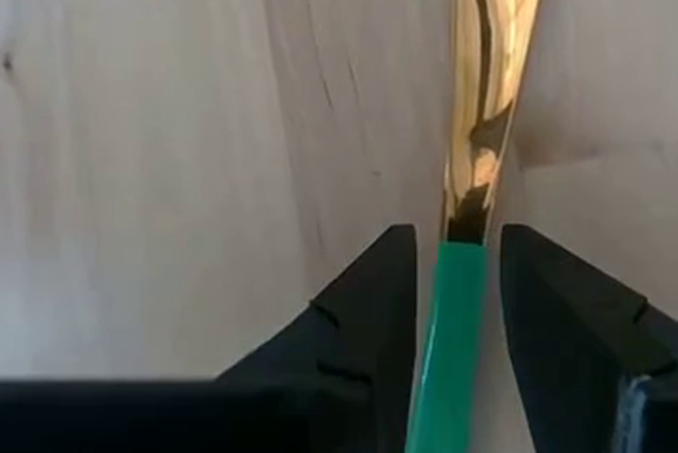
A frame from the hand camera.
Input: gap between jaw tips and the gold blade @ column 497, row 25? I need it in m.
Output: 0.046
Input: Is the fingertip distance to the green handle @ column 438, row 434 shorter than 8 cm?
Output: Yes
